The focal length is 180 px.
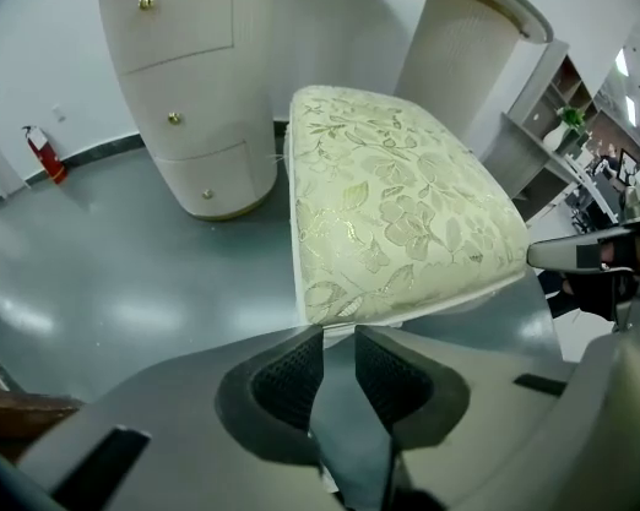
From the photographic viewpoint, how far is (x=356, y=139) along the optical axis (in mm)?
152

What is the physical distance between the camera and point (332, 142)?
149mm

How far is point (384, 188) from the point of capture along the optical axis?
0.447ft

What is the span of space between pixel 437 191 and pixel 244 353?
0.171 m

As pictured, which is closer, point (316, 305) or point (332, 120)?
point (316, 305)

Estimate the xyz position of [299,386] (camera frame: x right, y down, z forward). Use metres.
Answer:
(-0.011, 0.065, 0.083)

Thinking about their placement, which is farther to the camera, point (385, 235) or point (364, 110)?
point (364, 110)

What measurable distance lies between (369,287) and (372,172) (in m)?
0.093

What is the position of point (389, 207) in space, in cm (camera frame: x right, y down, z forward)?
(5.3, -3.6, 13.2)

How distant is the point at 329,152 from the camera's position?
0.147 metres

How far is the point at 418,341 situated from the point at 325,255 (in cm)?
7.5

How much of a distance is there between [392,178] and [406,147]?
0.053 meters

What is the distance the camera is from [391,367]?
7.1cm

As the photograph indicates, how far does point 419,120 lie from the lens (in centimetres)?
19.8

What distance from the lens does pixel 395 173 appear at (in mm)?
136

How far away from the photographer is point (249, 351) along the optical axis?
0.073m

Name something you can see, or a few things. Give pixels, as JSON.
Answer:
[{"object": "stool", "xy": [395, 206]}, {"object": "dressing table", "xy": [186, 82]}]

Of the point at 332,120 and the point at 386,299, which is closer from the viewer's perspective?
the point at 386,299
